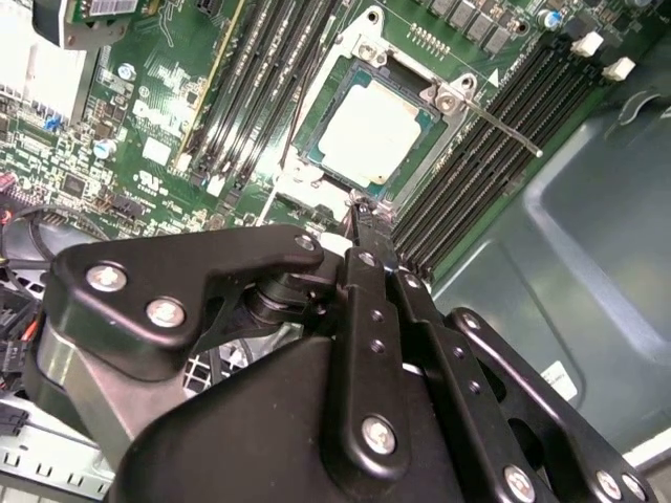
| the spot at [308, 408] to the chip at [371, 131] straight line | 6.5 inches. |
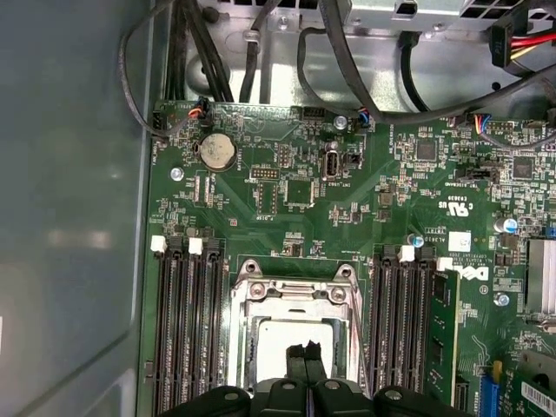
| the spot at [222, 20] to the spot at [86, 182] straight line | 5.6 inches. |
